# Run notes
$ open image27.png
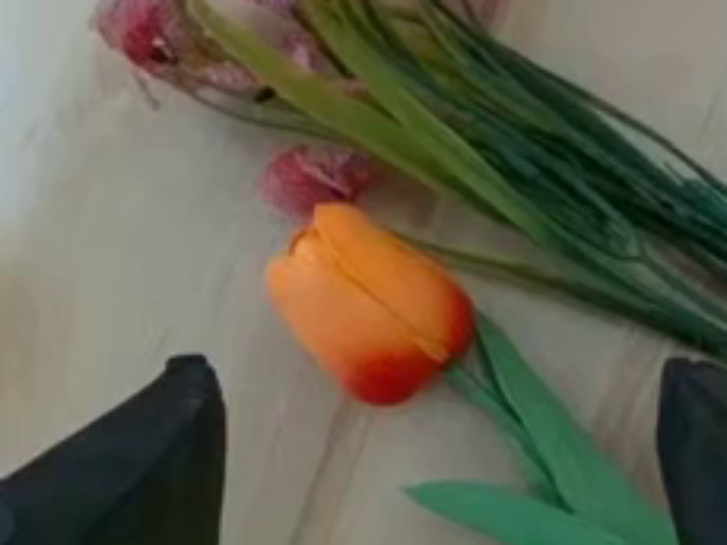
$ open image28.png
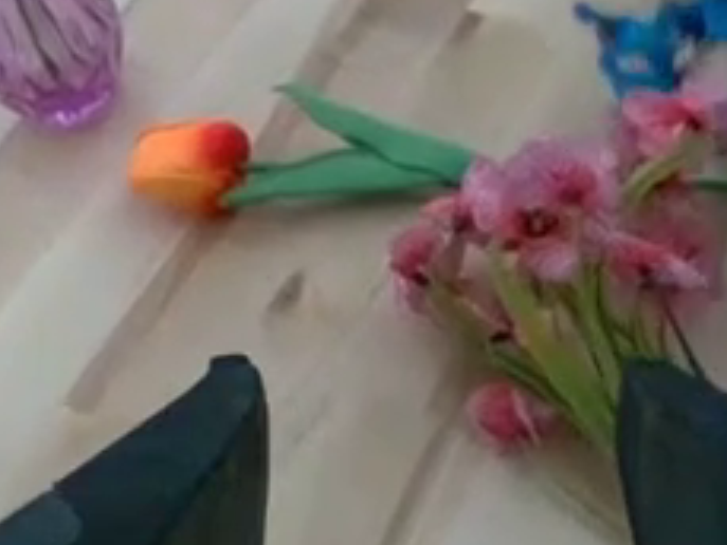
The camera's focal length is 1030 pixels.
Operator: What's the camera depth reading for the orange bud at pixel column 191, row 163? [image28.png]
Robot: 36.4 cm
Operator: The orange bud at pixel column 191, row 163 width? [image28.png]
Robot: 4.2 cm
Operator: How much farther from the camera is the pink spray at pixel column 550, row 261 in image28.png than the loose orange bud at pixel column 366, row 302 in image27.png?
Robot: 6.1 cm
